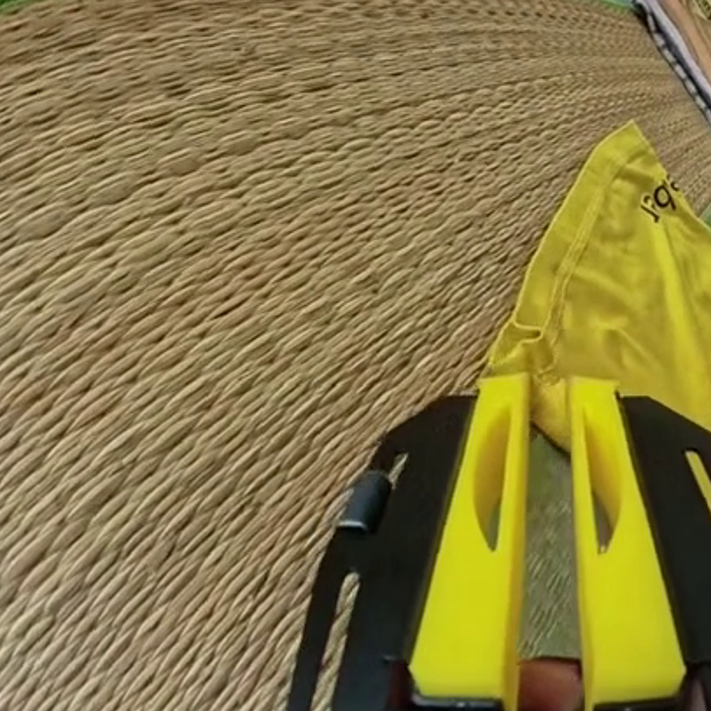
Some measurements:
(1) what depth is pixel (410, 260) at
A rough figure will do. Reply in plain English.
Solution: In camera coordinates, pixel (410, 260) has a depth of 7 in.
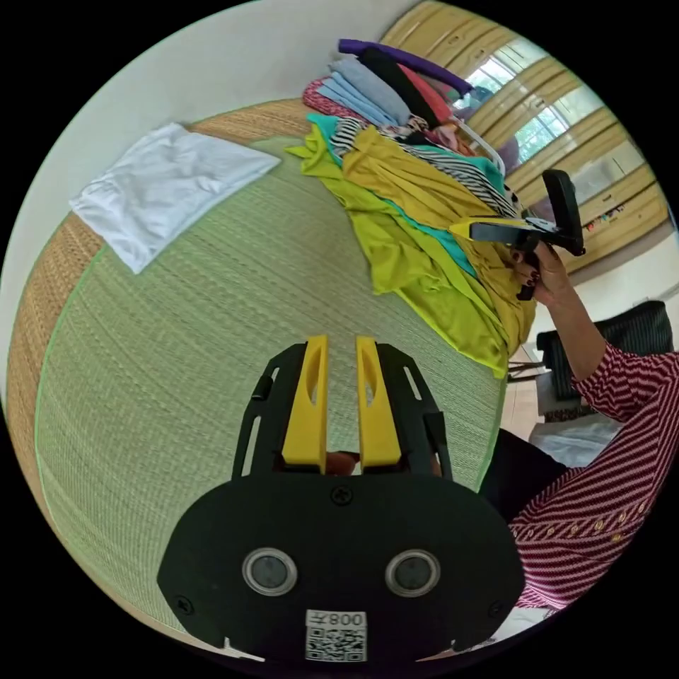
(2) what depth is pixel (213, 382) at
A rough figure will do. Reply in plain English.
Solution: In camera coordinates, pixel (213, 382) has a depth of 7 in.
